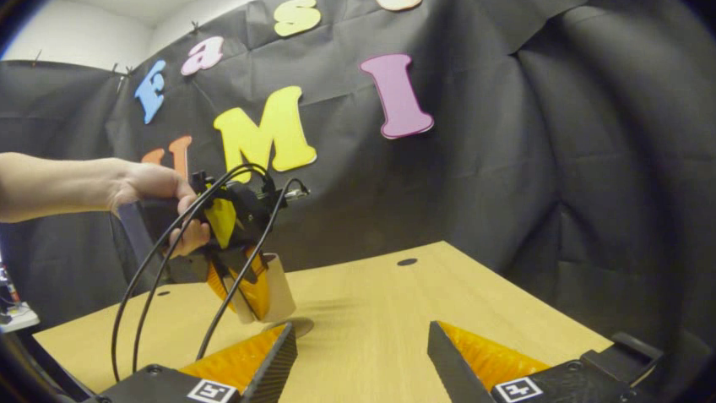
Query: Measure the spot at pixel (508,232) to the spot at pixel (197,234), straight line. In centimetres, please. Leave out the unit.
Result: 78.3
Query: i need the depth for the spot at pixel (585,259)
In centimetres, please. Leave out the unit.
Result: 57.8
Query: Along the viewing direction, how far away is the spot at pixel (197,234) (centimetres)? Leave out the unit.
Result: 26.5
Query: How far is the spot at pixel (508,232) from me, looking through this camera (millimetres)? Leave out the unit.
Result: 725
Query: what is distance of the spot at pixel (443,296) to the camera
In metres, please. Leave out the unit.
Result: 0.406
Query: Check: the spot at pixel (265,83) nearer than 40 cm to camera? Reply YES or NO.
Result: NO
